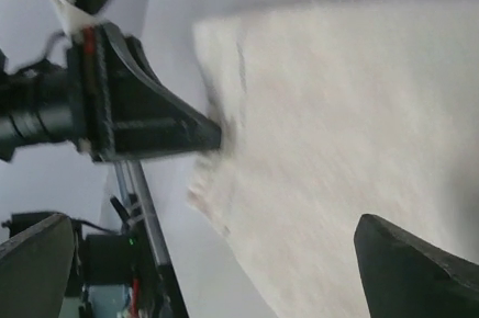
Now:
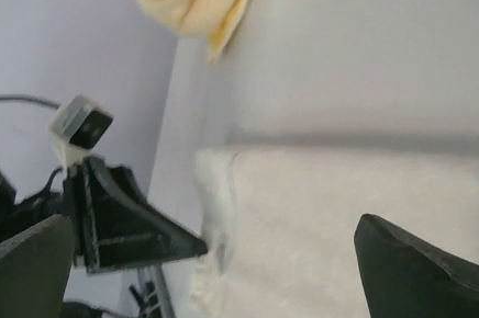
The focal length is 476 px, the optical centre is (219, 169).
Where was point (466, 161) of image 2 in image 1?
out of view
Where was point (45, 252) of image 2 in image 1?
on the gripper
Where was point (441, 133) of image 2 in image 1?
out of view
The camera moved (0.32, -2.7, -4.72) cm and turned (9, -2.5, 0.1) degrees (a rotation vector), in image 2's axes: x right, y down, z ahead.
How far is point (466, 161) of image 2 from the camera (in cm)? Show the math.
In image 1: out of view, so can't triangulate
Estimated depth ≈ 17.9 cm
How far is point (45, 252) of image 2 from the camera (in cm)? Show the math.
In image 1: it moves with the camera, so can't triangulate
Estimated depth ≈ 12.5 cm
